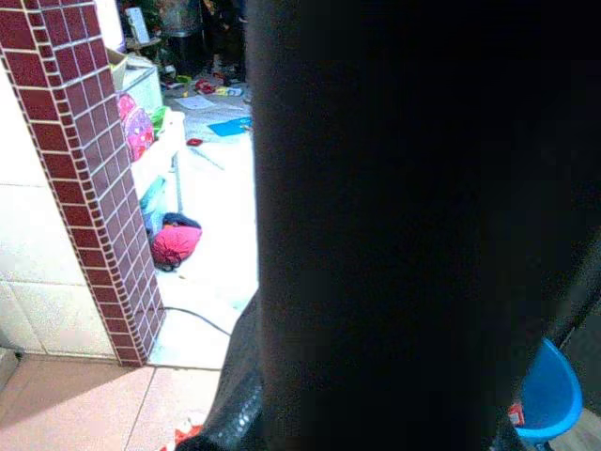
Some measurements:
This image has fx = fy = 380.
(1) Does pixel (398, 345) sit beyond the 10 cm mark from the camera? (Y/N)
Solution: N
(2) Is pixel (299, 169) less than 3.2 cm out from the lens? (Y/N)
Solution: N
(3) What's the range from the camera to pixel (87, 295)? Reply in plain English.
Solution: 77 cm.
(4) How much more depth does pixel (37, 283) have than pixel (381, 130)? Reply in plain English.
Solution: 69 cm more distance.
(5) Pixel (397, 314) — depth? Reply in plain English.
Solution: It's about 7 cm away.
